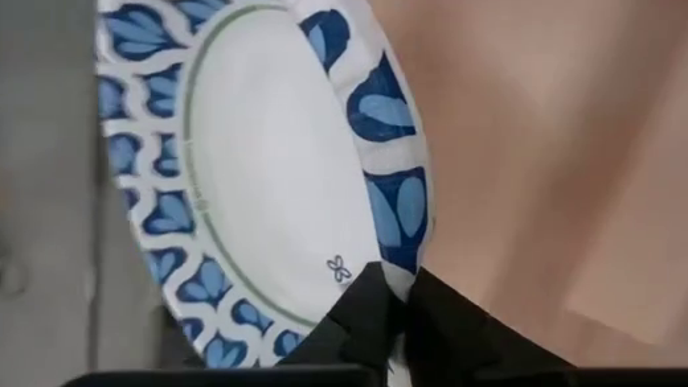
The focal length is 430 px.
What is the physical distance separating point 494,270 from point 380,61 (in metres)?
0.165

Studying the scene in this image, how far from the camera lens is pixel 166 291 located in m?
0.182

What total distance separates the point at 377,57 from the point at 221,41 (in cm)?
11.1

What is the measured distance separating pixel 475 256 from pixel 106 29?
0.639 ft

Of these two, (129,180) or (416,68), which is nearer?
(129,180)

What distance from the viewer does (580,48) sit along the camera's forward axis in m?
0.187

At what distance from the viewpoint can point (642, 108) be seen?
180 mm

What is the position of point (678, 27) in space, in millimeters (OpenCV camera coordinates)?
(137, -68, 172)

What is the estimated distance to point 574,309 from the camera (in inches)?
8.06

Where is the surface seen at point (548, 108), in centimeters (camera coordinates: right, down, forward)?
(9.4, -3.9, 19.6)

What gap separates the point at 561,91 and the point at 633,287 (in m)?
0.097

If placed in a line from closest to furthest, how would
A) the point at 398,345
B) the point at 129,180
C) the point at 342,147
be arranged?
the point at 398,345 < the point at 342,147 < the point at 129,180

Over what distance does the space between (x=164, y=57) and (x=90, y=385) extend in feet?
0.548

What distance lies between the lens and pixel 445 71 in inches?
8.45

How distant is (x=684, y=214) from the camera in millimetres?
180

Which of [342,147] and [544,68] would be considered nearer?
[342,147]

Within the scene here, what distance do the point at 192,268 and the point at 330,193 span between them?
7.3 cm

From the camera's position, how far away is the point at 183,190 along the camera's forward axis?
0.190 metres

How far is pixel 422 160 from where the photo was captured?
0.280 ft

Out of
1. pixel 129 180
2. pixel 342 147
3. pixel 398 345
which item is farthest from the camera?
pixel 129 180

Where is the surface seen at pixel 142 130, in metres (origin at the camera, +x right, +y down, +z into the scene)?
(-0.085, -0.027, 0.183)

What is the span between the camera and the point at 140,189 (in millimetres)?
186

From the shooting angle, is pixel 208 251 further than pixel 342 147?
Yes
